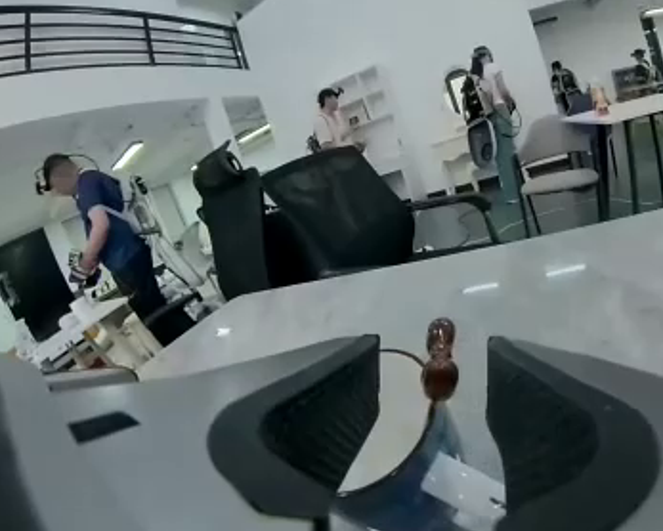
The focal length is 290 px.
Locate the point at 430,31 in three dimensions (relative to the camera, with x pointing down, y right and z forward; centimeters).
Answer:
(-259.1, 94.3, 242.7)

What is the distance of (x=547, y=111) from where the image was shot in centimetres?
222.3

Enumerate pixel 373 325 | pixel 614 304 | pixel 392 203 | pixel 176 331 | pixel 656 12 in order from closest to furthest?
pixel 614 304
pixel 373 325
pixel 392 203
pixel 176 331
pixel 656 12

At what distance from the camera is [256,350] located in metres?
0.431

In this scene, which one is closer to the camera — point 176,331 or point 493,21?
point 176,331

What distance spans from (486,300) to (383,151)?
343.4 centimetres

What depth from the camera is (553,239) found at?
0.301m

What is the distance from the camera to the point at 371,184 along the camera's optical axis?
1.052m

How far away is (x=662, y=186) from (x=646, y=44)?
15.009 ft

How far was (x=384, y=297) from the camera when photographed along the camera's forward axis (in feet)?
1.321

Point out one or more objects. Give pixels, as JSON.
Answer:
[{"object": "cup", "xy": [402, 493]}, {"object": "spoon", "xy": [442, 371]}]

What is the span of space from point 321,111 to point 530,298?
299.3 centimetres

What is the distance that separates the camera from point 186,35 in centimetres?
364.1

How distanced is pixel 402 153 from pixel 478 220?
4.587 ft

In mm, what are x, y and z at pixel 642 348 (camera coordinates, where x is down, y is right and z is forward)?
(77, 215, 134)

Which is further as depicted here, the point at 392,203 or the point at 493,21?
the point at 493,21

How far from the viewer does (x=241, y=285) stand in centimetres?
120.4

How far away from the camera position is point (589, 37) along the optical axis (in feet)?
8.165
